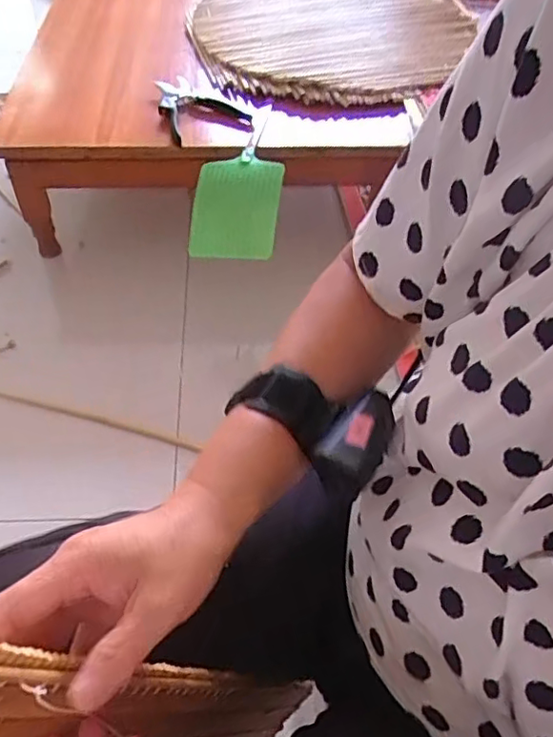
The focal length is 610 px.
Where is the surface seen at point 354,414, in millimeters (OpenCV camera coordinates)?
(48, 28, 374)

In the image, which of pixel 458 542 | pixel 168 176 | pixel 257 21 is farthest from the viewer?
pixel 257 21

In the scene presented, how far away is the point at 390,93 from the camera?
1069 mm

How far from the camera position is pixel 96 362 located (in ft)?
4.115

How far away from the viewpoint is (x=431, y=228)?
34.3 centimetres

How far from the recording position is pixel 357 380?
40.6 centimetres

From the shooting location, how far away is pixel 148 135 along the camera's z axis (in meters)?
1.007

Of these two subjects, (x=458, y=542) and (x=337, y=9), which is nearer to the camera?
(x=458, y=542)

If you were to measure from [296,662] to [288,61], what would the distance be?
1.007 metres

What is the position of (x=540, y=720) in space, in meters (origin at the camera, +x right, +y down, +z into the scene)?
(0.132, 0.176, 0.298)

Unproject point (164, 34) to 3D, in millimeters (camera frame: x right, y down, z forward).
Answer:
(-249, -738, 1370)

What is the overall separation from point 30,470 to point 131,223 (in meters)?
0.504

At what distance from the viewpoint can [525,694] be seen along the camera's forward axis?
0.300 metres

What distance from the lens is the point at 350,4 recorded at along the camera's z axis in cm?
119.9

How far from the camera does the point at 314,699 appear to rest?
1.490 feet

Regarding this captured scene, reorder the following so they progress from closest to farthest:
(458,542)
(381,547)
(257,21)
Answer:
(458,542), (381,547), (257,21)

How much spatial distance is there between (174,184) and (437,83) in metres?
0.485

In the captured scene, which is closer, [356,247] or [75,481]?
[356,247]

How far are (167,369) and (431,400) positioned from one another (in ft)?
3.499

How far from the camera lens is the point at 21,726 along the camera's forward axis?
262 mm

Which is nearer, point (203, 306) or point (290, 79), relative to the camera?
point (290, 79)

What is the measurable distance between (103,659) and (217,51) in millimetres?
1112

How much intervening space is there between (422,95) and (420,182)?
2.778ft
